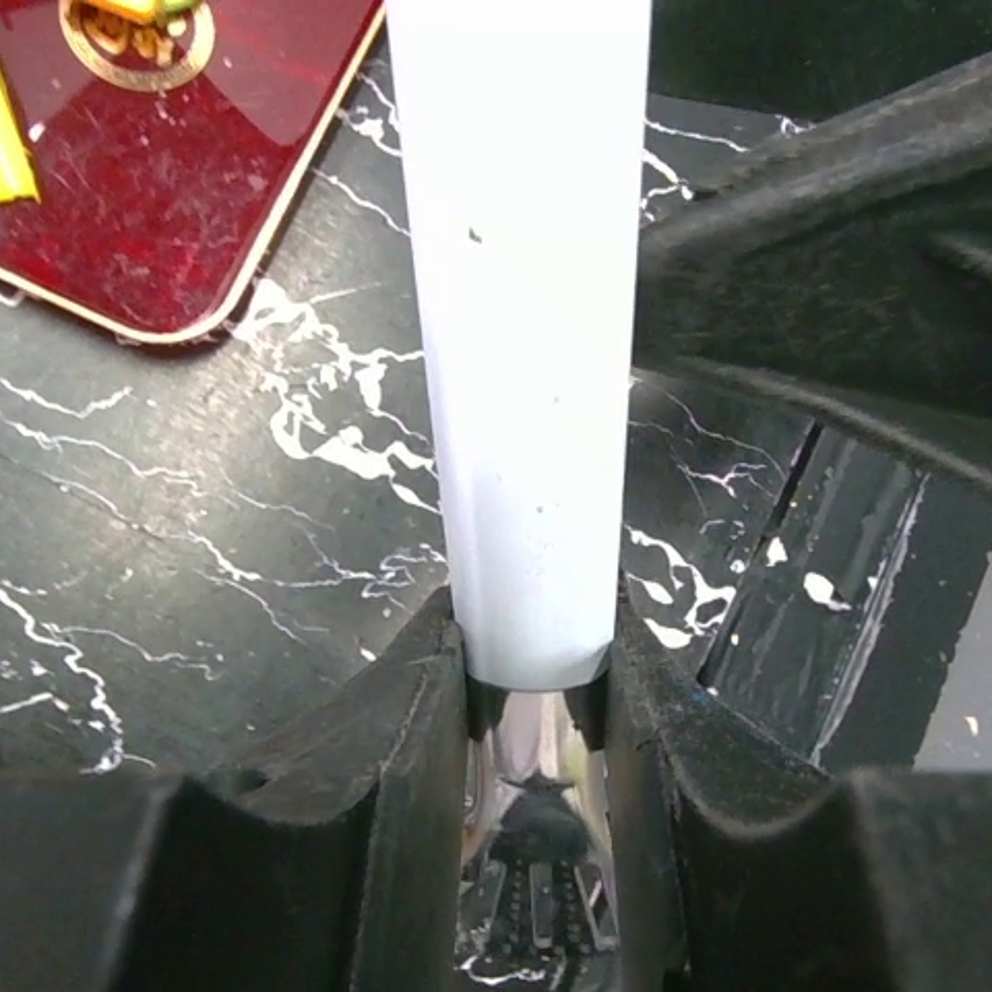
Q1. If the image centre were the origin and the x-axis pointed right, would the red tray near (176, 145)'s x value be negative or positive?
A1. negative

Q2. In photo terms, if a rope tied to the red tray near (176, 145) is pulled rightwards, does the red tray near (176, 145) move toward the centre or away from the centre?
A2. toward the centre

